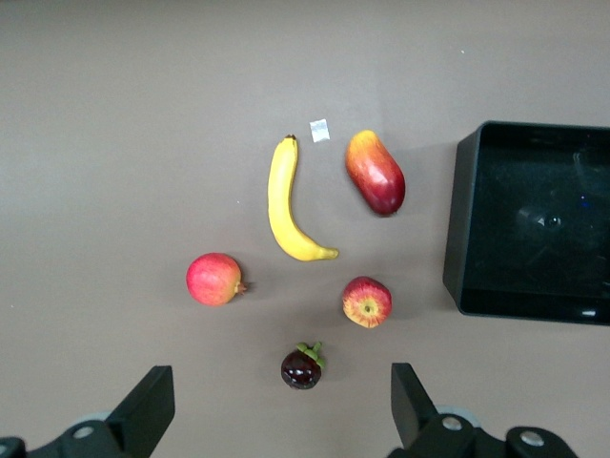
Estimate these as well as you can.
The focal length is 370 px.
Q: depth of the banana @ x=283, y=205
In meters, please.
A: 0.54 metres.
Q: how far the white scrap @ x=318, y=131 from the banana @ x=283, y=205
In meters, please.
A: 0.12 metres.
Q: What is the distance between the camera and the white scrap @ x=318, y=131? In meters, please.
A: 0.55 metres.
